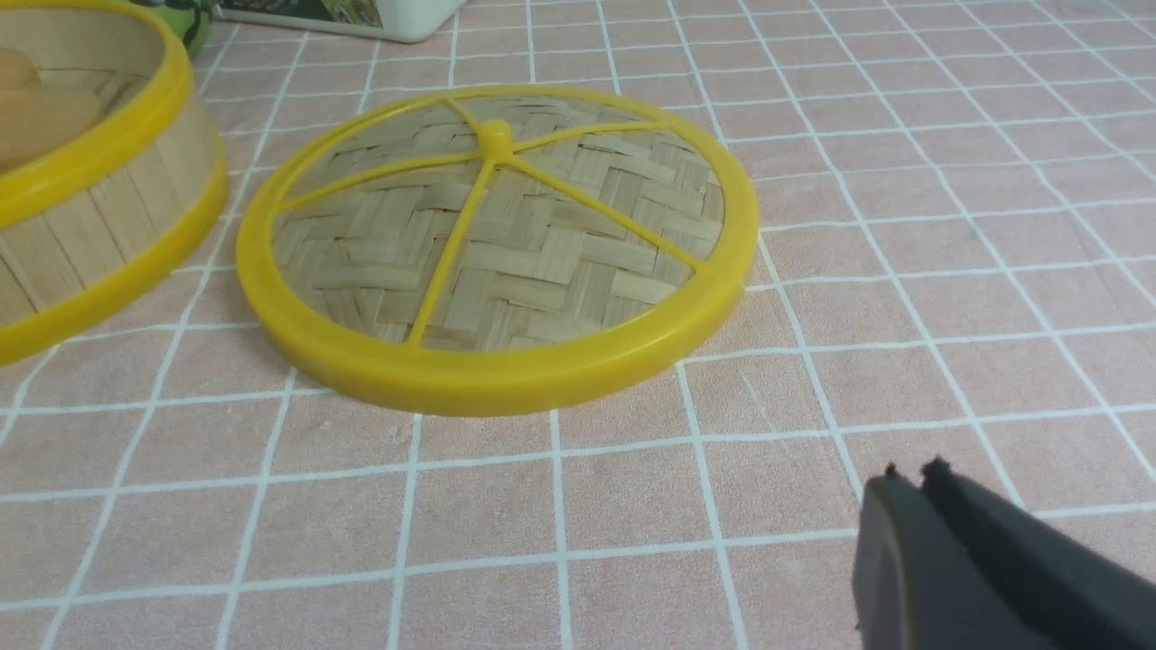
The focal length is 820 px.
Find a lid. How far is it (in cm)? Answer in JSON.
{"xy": [483, 233], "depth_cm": 31.9}
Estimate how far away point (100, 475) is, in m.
0.275
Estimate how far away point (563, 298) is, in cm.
30.2
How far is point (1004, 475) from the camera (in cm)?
26.6
